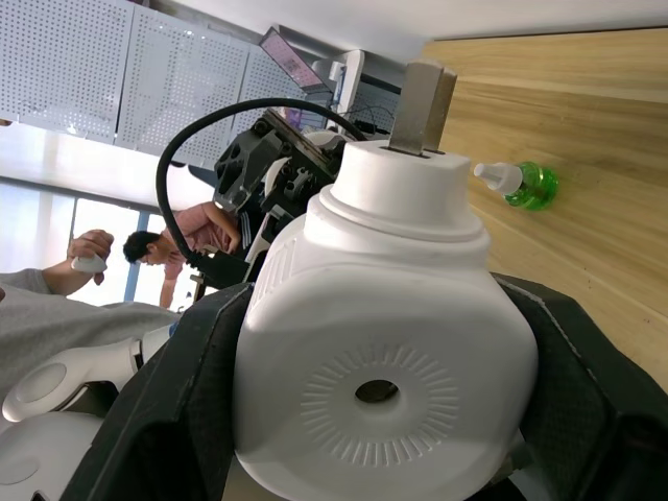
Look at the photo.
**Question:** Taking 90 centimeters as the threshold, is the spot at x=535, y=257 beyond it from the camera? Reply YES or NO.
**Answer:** NO

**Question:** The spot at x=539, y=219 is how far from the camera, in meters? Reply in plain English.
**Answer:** In this image, the depth of the spot at x=539, y=219 is roughly 0.412 meters.

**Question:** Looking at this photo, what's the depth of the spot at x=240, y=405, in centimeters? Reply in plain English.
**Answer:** The camera sees the spot at x=240, y=405 at a depth of 7.5 centimeters.

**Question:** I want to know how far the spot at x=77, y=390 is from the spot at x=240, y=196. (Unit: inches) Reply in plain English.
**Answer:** The vector from the spot at x=77, y=390 to the spot at x=240, y=196 has a length of 11.1 inches.

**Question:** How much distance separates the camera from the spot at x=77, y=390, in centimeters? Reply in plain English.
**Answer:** Looking through the camera, the spot at x=77, y=390 is about 35.7 centimeters away.

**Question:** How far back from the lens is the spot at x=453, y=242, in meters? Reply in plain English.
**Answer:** The spot at x=453, y=242 lies at roughly 0.072 meters from the camera.

